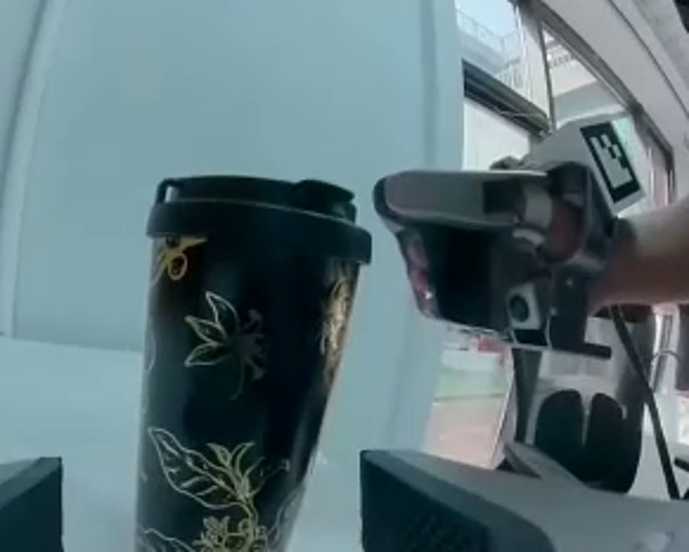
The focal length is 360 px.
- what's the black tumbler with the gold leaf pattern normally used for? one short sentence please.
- it's used for carrying and drinking beverages like coffee or tea.
- whether the surface at (299, 460) is farther from the viewer than the surface at (330, 84)
Return a boolean.
- false
- Which is closer: the surface at (69, 93), the black screw lid at (259, 221)?
- the black screw lid at (259, 221)
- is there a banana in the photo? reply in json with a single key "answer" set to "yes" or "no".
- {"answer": "no"}
- Tell me the distance between the camera and the black bottle at (237, 408). Roughly is fine.
- around 103 mm
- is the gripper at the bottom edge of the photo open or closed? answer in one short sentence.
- the gripper is open.
